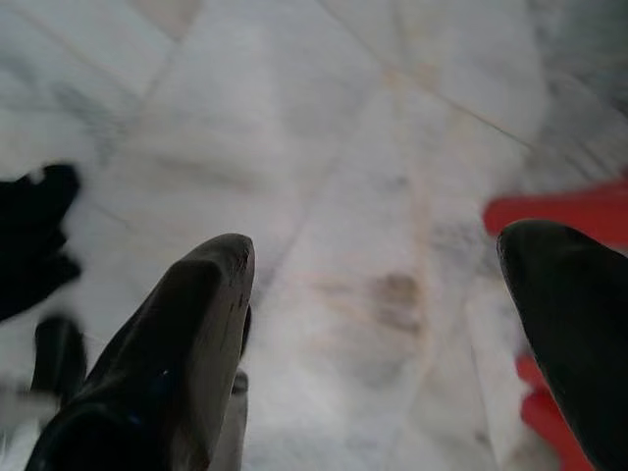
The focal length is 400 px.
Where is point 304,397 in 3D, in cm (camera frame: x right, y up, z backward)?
(-1.3, -27.7, -65.8)

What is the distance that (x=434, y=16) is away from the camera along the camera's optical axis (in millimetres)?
745

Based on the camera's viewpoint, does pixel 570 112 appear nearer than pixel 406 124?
No

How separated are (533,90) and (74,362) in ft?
3.21

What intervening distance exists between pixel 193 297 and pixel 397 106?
0.68 m

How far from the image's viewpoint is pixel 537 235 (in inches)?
3.44

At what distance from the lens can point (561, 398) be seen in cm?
7.5

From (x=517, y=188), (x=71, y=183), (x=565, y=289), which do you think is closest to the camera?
(x=565, y=289)

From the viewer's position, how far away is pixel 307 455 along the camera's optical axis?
2.160 feet

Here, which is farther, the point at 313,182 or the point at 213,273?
the point at 313,182

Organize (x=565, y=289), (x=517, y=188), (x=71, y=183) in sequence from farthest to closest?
(x=517, y=188)
(x=71, y=183)
(x=565, y=289)

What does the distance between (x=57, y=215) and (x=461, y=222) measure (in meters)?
0.66

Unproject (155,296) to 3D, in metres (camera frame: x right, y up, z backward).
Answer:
(-0.027, -0.011, -0.068)

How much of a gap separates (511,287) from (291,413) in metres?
0.64

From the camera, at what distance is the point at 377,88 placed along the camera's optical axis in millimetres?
680

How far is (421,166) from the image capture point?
0.69m

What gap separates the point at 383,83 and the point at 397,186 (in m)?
0.18

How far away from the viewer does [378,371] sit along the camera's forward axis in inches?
26.49

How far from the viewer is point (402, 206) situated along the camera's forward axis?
67.8cm

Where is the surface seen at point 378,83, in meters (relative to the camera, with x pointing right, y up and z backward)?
(0.113, 0.252, -0.681)

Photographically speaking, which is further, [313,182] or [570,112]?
[570,112]

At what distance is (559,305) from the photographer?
7.3 cm

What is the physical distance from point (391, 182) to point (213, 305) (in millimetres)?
635
